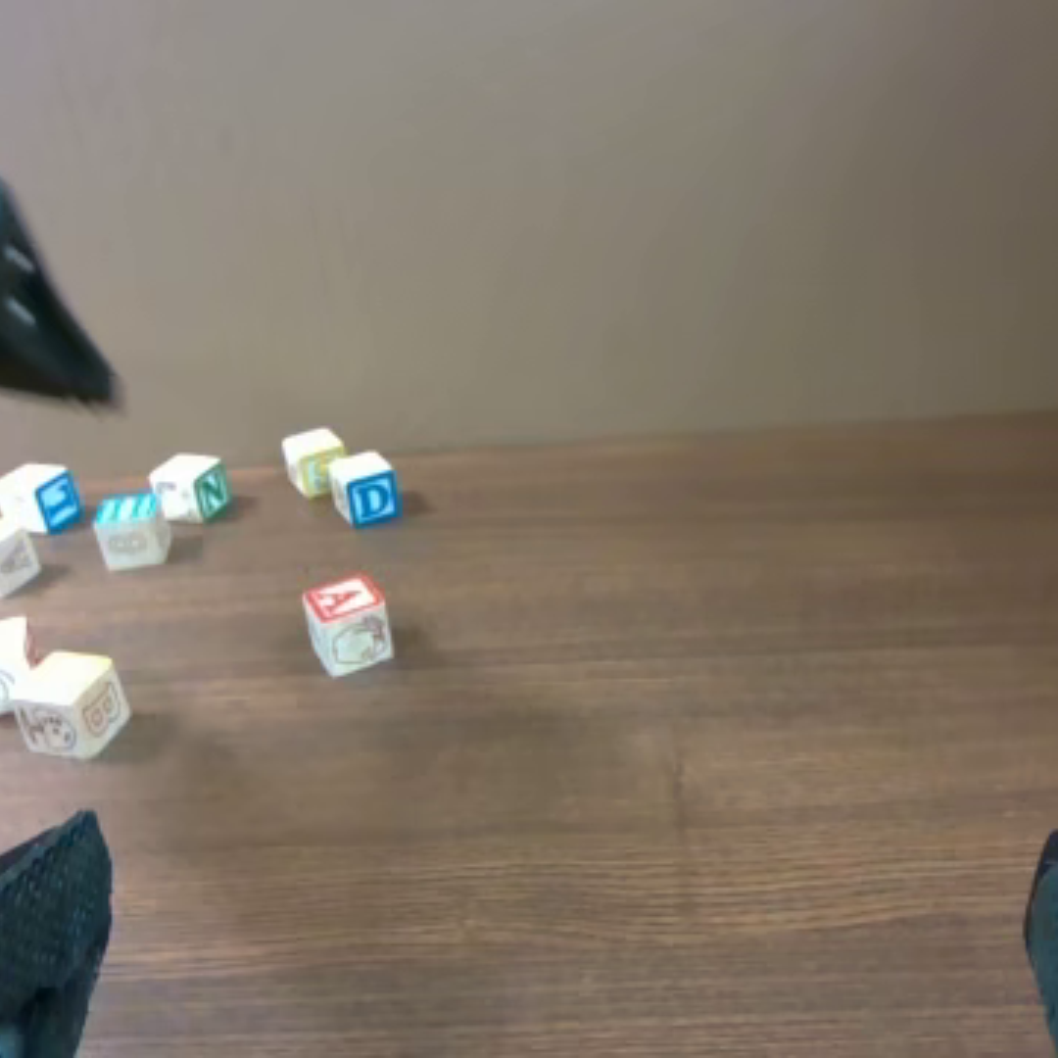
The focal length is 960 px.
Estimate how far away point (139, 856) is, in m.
0.338
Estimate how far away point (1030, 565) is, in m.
0.478
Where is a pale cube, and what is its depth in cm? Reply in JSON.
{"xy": [66, 700], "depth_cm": 37.3}
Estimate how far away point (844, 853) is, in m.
0.325
